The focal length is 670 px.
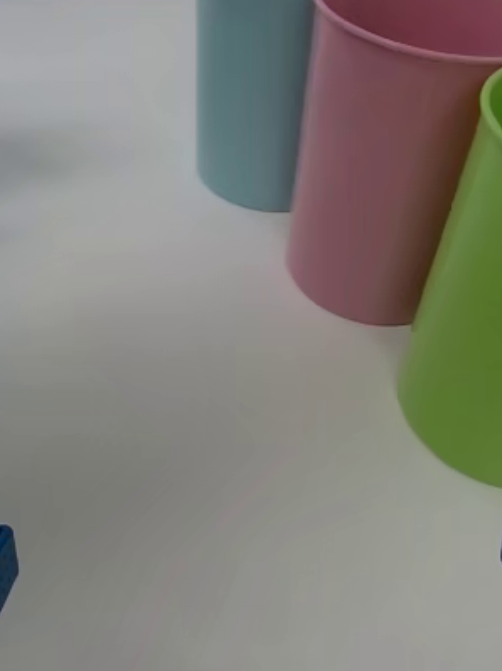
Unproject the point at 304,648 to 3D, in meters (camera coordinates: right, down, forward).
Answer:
(0.029, 0.171, 0.356)

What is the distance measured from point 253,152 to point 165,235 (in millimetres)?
106

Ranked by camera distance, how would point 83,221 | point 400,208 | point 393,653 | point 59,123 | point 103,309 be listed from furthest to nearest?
point 59,123 → point 83,221 → point 103,309 → point 400,208 → point 393,653

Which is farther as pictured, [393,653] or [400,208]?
[400,208]

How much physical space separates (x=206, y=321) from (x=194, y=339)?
0.022 m

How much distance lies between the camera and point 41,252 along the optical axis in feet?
1.854

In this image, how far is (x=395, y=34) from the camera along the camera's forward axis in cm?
51.3

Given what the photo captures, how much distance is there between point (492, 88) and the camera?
1.146 feet

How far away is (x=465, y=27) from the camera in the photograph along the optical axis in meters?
0.493

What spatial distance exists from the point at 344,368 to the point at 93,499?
0.206 metres

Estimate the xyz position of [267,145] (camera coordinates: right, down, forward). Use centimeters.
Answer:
(1.4, -16.5, 58.0)

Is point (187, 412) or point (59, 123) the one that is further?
point (59, 123)

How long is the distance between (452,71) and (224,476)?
280 mm

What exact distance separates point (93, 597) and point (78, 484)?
0.074 meters

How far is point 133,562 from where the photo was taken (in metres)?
0.383

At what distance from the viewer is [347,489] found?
0.428 metres

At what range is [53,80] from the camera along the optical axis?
0.776 m

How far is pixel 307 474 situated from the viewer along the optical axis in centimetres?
43.4

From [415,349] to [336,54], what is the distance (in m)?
0.196

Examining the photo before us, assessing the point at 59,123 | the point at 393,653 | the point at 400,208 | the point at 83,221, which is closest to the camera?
the point at 393,653

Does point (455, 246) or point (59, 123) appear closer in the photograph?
point (455, 246)

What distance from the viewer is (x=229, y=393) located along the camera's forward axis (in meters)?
0.475

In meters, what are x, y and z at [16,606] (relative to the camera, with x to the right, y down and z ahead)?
(-0.129, 0.149, 0.360)
